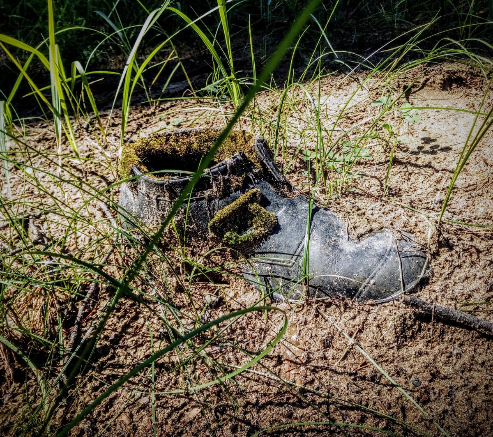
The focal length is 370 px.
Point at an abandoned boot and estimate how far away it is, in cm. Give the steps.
Location: (261, 219)
Endpoints: (123, 153), (409, 288)
Size in the image = √((409 − 123)² + (288 − 153)²) = 316 px
Physical size ≈ 30.0 cm
Distance = focal length × physical size ÷ size in the image = 370 × 30.0 ÷ 316 = 35.1 cm
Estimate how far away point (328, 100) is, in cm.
51.3
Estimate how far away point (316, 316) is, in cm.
32.8
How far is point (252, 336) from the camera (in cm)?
32.2
